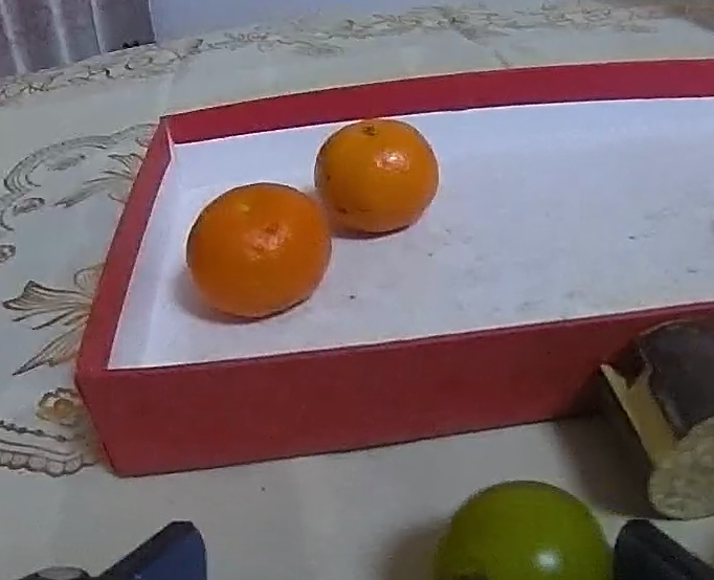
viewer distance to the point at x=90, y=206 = 13.5 in
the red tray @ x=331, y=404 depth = 7.1 in
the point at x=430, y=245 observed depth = 10.8 in
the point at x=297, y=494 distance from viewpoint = 7.2 in
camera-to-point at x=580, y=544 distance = 5.0 in
